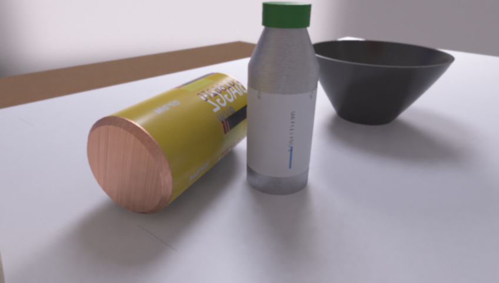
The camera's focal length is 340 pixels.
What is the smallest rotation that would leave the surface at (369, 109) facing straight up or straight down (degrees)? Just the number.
57
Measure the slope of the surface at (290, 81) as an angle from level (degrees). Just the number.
90
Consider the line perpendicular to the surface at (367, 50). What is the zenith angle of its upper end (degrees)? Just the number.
63
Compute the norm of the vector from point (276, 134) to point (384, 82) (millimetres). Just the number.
139
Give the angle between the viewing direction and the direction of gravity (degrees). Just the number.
64
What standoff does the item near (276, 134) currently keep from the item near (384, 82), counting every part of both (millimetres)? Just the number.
78
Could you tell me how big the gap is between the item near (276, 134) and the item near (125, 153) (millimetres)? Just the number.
11
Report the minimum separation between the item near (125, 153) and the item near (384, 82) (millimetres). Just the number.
87
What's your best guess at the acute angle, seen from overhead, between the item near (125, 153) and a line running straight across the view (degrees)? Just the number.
65
